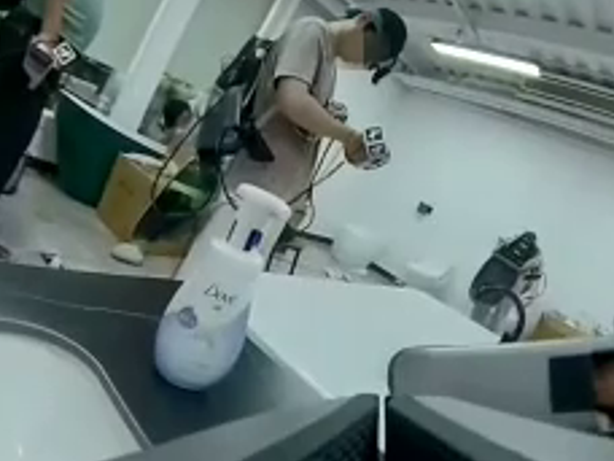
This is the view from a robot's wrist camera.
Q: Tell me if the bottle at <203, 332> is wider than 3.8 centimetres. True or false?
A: true
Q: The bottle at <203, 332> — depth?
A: 28.2 centimetres
